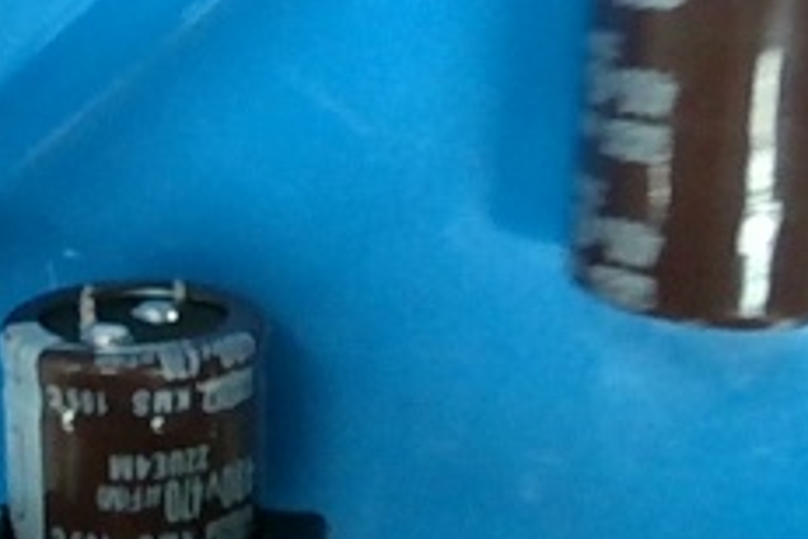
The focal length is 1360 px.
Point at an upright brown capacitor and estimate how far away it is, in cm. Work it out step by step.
Location: (127, 498)
Opposite edges: (11, 520), (256, 516)
Apparent size = sqrt((256 - 11)**2 + (520 - 516)**2) = 245 px
Physical size ~ 2.7 cm
Depth = focal length * physical size / apparent size = 1360 * 2.7 / 245 = 15.0 cm
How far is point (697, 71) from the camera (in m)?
0.140
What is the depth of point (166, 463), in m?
0.143
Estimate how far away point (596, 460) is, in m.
0.176
